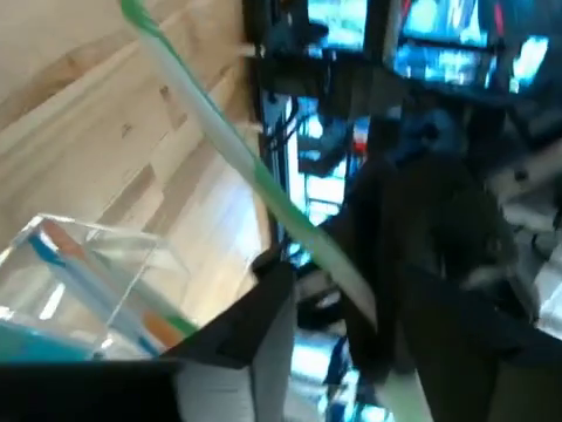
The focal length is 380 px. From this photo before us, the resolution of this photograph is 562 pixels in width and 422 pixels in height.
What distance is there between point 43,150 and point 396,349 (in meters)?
0.216

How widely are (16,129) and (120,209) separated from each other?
10.0 centimetres

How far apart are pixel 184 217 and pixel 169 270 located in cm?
5.4

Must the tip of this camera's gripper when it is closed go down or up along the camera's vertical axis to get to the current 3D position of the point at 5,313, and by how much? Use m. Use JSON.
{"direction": "down", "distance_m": 0.038}

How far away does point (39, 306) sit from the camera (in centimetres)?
24.2

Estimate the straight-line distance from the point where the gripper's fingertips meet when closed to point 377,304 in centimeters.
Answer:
1.5

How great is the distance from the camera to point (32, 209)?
224 millimetres

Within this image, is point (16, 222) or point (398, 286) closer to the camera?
point (398, 286)

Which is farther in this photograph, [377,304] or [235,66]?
[235,66]

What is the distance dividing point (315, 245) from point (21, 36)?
18.7 cm

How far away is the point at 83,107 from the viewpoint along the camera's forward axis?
242 millimetres

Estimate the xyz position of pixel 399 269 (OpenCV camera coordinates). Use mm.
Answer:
(32, 16, 99)

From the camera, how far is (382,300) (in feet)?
0.372

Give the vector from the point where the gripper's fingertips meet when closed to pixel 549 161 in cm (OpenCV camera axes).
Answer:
(8.4, -3.8, 3.0)

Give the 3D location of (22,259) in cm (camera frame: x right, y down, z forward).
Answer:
(-14.4, 2.7, 22.5)

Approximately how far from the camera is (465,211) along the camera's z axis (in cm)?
12.8

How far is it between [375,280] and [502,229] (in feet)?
0.173

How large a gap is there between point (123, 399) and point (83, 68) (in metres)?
0.247

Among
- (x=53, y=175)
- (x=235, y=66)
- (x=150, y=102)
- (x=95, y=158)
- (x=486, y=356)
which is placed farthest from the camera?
(x=235, y=66)

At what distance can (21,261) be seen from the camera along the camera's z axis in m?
0.224

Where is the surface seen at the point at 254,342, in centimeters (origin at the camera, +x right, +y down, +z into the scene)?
(-0.4, 2.2, 6.3)

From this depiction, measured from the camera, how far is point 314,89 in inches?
18.74

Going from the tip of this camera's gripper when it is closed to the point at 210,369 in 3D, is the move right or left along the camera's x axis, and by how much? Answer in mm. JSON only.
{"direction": "left", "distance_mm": 29}

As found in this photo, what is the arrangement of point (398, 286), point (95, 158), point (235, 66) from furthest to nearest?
point (235, 66)
point (95, 158)
point (398, 286)

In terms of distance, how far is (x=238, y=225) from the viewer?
0.544 metres

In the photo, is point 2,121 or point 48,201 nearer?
point 2,121

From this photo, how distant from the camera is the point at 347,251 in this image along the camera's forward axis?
0.456 ft
